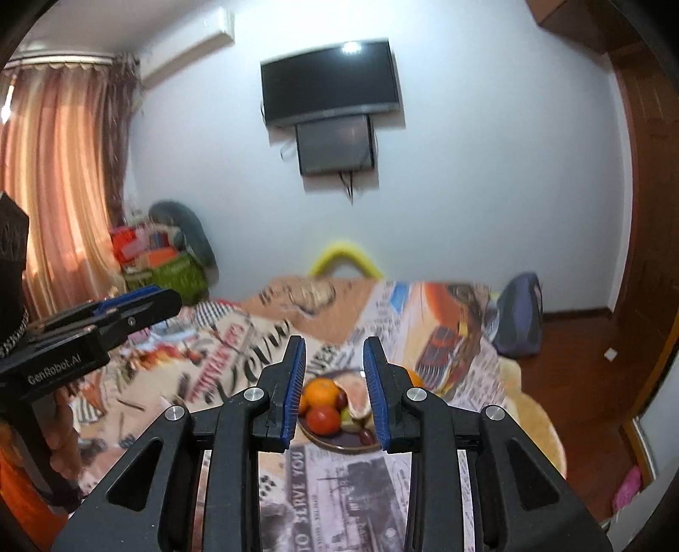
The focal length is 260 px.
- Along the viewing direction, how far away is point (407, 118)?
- 113.0 cm.
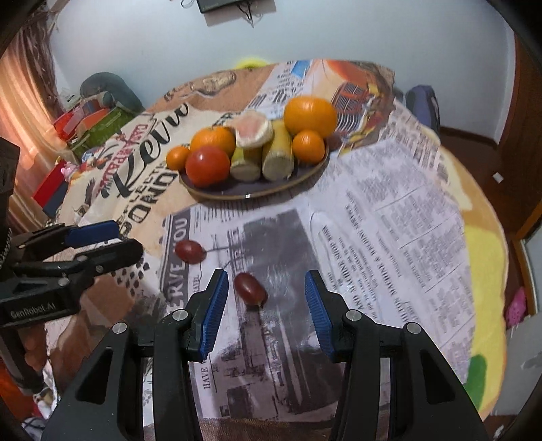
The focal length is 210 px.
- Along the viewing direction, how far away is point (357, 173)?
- 20.9 cm.
